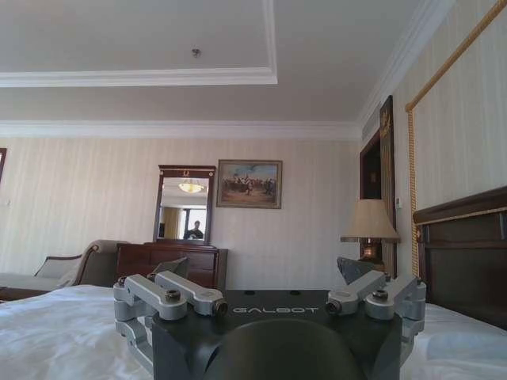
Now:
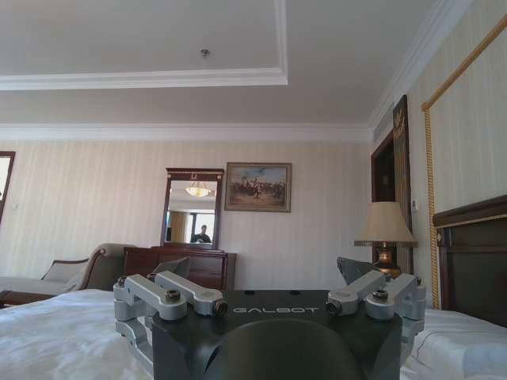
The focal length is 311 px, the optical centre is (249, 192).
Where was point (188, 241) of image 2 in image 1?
[181, 237]
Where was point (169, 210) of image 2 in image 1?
[162, 206]
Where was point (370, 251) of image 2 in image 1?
[358, 248]
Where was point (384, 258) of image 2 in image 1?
[369, 253]
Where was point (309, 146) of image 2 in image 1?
[299, 143]
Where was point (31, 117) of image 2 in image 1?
[22, 114]
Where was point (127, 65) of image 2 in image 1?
[118, 63]
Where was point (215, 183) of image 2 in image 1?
[206, 180]
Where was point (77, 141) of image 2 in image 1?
[69, 138]
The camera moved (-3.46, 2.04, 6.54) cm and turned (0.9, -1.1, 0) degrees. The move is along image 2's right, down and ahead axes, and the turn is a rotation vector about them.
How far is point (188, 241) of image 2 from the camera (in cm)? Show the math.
Match in image 1: (181, 237)
Lens distortion: small
Without the rotation = (181, 237) rotated by (-0.9, 1.1, 0) degrees = (187, 242)
Parallax in x = 187 − 188 = -1 px, too small to triangulate
Depth by eye ≈ 370.3 cm
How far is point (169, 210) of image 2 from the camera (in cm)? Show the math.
Match in image 1: (162, 206)
Lens distortion: small
Without the rotation = (162, 206) rotated by (-0.9, 1.1, 0) degrees = (168, 211)
Parallax in x = 168 − 169 = -1 px, too small to triangulate
Depth by eye ≈ 379.9 cm
